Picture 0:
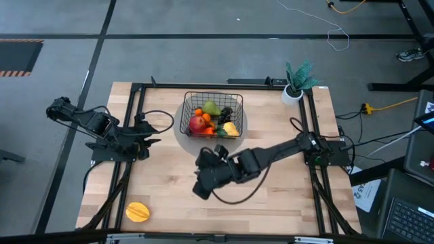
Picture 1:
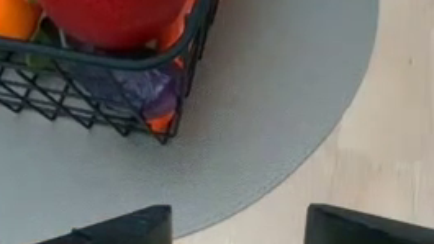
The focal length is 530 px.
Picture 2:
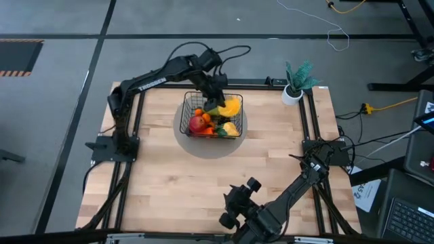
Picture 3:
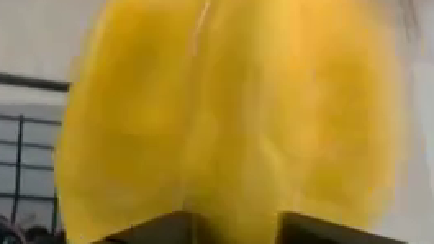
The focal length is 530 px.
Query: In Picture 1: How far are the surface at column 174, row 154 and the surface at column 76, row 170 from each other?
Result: ~63 mm
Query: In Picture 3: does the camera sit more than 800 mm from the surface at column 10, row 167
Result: no
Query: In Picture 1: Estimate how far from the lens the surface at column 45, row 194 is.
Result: ~320 mm
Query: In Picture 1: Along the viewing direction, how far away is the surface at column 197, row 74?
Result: ~367 mm
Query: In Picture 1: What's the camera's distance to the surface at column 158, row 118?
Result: ~286 mm
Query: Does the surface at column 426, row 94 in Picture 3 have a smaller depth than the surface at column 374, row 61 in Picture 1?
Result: no
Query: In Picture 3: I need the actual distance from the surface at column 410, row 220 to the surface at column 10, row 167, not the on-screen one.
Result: ~328 mm
